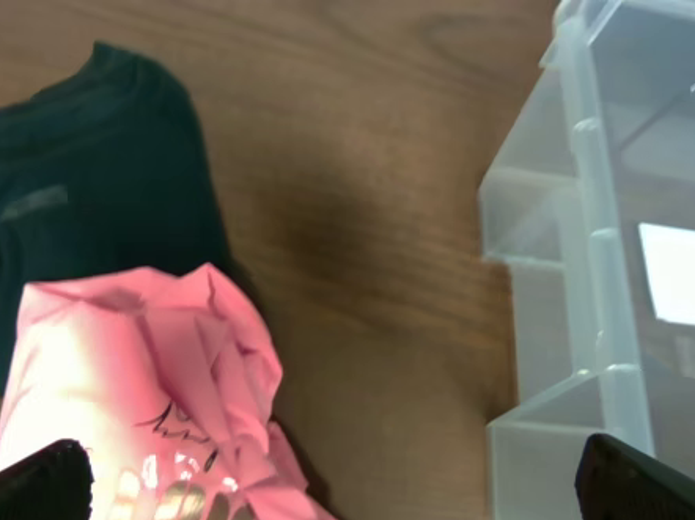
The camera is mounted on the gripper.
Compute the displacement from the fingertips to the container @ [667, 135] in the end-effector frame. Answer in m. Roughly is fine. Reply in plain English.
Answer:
Should be 0.21 meters right, 0.02 meters up and 0.25 meters forward.
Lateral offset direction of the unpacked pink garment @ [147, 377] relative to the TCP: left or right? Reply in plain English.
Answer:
Left for the unpacked pink garment @ [147, 377].
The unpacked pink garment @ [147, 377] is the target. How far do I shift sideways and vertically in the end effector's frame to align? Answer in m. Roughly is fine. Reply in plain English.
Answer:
To center the unpacked pink garment @ [147, 377] on the tool axis, the gripper moves 0.07 meters left and 0.05 meters down.
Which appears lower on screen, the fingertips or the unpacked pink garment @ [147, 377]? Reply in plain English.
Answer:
The fingertips are lower in the photo.
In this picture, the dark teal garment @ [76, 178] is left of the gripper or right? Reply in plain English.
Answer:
Left for the dark teal garment @ [76, 178].
